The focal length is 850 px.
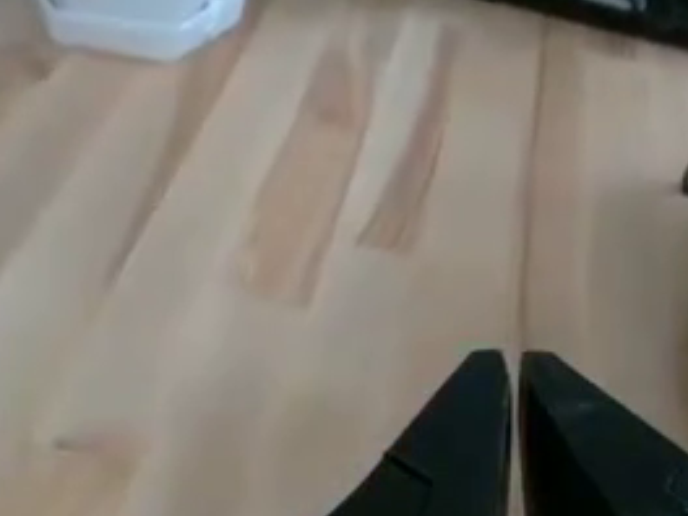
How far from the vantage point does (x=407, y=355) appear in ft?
1.244

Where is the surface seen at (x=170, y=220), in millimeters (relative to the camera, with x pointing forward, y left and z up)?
(424, 82, 18)

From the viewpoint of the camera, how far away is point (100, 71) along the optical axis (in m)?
0.500

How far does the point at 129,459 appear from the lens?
0.331 m

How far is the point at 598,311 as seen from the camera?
0.411m

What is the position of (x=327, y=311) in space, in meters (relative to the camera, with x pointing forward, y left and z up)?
(0.393, 0.006, -0.025)

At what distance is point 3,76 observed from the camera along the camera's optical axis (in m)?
0.487

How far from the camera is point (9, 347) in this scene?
36.2cm

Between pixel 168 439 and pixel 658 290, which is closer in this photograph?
pixel 168 439

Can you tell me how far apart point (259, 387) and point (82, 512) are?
8.2cm

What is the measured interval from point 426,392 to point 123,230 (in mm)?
164

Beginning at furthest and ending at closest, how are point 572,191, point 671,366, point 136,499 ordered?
point 572,191, point 671,366, point 136,499

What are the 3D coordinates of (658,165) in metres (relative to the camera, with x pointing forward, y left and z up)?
(0.503, -0.196, 0.058)

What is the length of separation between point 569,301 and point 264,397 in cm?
16.1

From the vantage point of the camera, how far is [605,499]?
0.065 m

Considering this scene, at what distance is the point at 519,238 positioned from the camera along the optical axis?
0.442 m

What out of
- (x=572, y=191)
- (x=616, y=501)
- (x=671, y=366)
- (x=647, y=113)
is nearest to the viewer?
(x=616, y=501)

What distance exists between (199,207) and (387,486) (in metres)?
0.372

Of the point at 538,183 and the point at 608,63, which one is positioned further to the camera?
the point at 608,63

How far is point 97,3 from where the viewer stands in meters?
0.498

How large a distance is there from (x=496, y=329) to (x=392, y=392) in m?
0.065

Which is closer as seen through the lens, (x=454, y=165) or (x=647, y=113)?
(x=454, y=165)

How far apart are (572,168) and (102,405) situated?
294 mm
